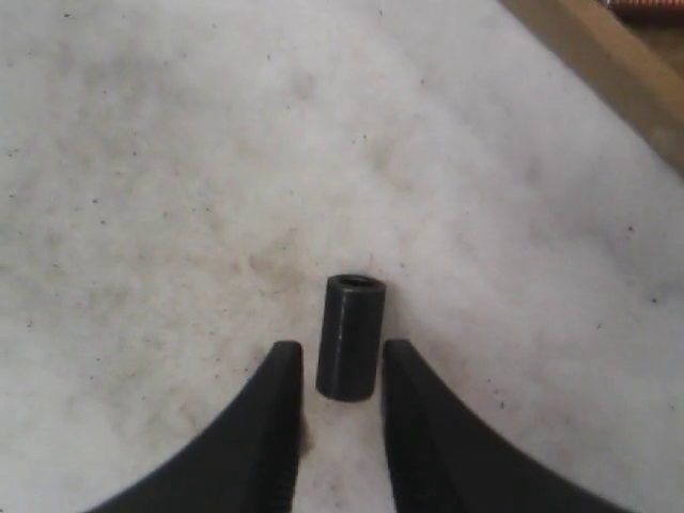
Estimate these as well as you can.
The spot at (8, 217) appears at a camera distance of 18.5 centimeters.
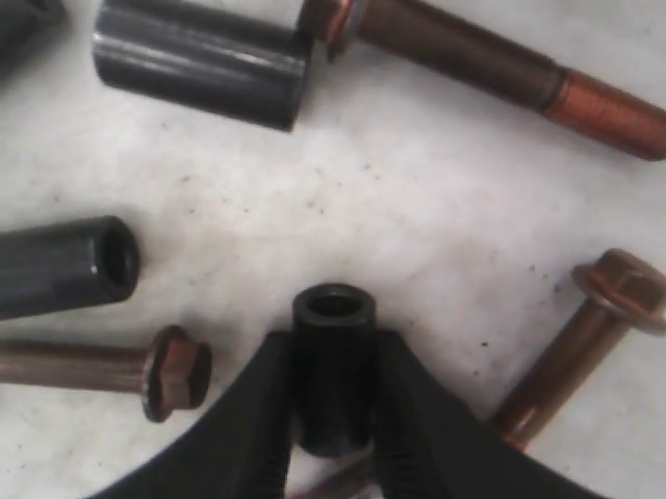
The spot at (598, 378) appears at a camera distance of 12.1 centimeters.
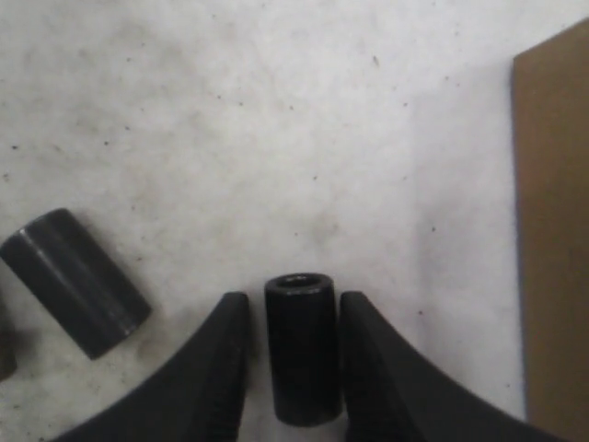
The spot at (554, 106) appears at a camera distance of 10.7 centimeters.
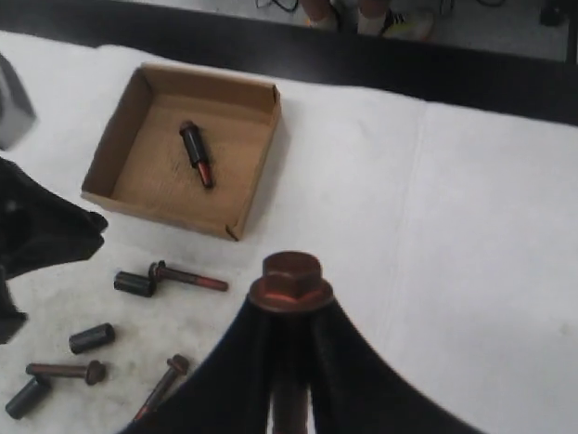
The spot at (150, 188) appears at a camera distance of 47.0 centimeters.
